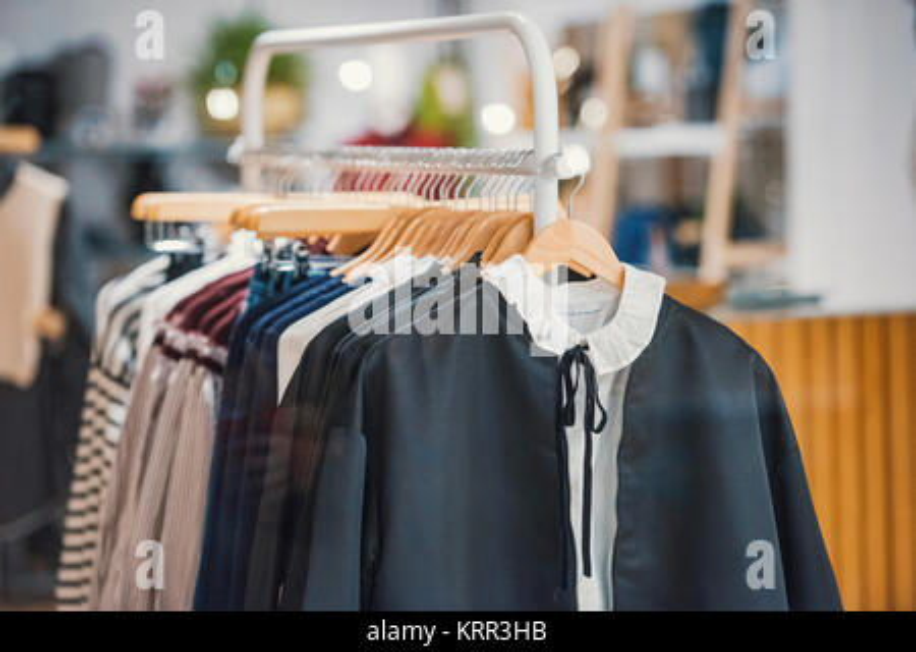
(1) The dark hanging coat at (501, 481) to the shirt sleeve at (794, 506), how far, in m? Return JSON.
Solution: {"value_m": 0.330}
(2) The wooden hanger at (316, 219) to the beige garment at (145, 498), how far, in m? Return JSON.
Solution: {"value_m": 0.446}
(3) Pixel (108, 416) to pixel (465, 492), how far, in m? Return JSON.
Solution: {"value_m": 0.786}
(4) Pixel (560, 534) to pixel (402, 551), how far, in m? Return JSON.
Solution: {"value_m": 0.181}
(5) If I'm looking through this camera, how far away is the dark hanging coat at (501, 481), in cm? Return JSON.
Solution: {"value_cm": 201.6}
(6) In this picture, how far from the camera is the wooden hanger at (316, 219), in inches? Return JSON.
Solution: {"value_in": 86.6}
